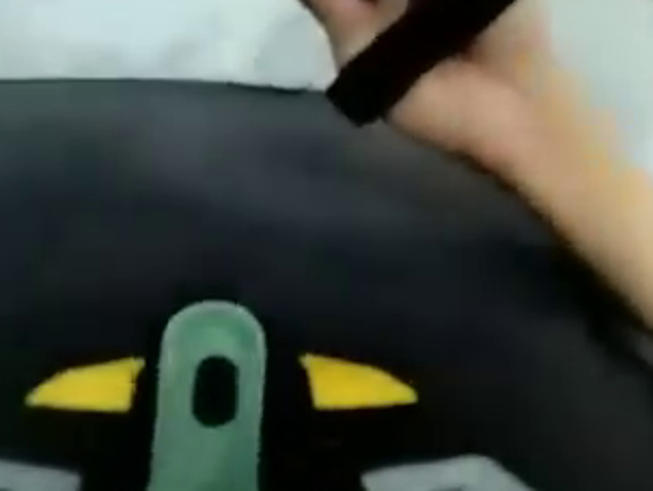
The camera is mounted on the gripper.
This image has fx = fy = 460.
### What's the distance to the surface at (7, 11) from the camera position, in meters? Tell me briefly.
The surface at (7, 11) is at a depth of 0.344 m.

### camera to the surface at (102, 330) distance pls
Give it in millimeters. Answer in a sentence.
The range from the camera to the surface at (102, 330) is 160 mm.

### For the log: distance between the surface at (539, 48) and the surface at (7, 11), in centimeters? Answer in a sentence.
The vector from the surface at (539, 48) to the surface at (7, 11) has a length of 49.5 cm.

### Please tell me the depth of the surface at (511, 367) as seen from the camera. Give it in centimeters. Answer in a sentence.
The surface at (511, 367) has a depth from the camera of 16.8 cm.

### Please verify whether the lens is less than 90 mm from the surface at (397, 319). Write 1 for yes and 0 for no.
0

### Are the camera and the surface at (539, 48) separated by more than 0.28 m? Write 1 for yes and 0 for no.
0

